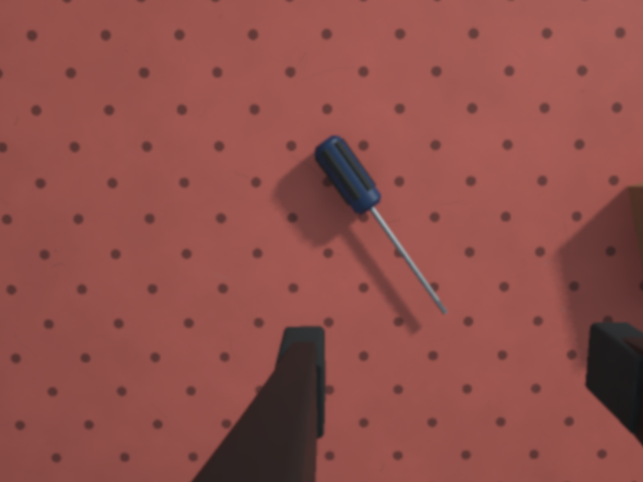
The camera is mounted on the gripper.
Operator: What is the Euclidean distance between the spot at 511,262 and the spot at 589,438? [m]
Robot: 0.135
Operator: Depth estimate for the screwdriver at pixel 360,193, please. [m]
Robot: 0.323
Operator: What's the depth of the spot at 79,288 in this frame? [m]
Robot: 0.356
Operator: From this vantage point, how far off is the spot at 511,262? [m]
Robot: 0.346
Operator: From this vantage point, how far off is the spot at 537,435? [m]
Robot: 0.359
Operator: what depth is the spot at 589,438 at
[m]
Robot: 0.359
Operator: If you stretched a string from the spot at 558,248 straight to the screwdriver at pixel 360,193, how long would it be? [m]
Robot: 0.140
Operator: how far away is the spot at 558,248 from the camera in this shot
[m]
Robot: 0.344
